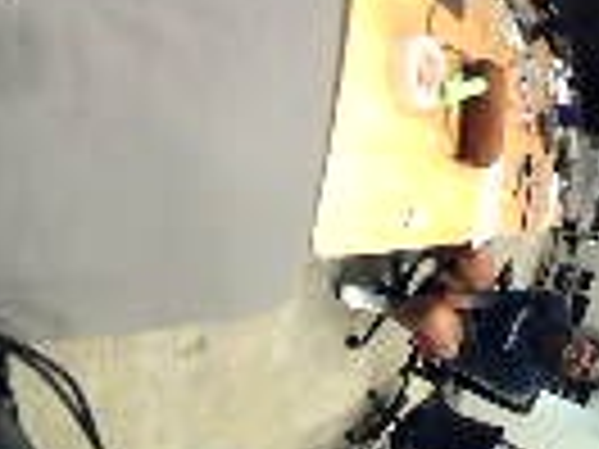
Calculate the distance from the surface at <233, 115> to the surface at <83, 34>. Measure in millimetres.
127 mm
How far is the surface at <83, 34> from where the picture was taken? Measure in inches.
6.6 in
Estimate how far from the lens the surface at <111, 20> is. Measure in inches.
7.0 in
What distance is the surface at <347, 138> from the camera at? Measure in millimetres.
464 mm
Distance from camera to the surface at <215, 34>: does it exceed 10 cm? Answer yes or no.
Yes
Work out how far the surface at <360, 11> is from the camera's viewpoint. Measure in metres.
0.434 m
